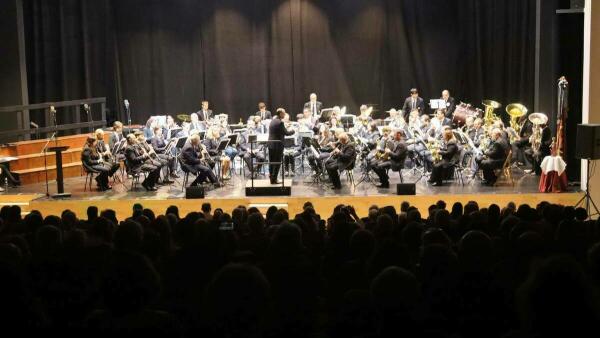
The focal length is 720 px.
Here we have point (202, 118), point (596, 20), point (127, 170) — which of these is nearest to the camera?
point (596, 20)

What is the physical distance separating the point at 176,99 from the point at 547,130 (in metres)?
11.3

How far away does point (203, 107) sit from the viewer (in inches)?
754

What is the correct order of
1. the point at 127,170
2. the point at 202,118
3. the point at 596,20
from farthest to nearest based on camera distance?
the point at 202,118 > the point at 127,170 > the point at 596,20

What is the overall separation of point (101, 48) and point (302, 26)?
19.4 feet

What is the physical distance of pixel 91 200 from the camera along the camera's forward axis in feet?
43.6

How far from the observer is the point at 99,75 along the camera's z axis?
20.5 meters

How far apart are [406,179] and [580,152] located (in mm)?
4878

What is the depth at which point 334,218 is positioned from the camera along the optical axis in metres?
7.71

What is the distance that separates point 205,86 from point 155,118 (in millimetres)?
4853

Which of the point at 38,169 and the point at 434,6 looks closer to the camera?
the point at 38,169

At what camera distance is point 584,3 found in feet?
42.4

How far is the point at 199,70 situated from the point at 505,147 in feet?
35.6

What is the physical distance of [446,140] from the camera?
14148 millimetres

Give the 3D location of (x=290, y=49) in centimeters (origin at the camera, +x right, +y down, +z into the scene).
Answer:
(-29, -361, 2192)

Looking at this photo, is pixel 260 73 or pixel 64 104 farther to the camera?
pixel 260 73

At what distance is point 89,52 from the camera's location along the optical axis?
20.2m

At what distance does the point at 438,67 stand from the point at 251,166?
9057mm

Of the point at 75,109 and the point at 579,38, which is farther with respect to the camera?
the point at 75,109

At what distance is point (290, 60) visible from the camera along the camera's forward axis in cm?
2197

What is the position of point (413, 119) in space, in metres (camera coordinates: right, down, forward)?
(2.59, -1.13, 16.52)

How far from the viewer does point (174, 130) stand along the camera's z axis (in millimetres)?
16969

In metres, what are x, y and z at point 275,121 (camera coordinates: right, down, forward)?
(-0.49, -0.95, 14.56)
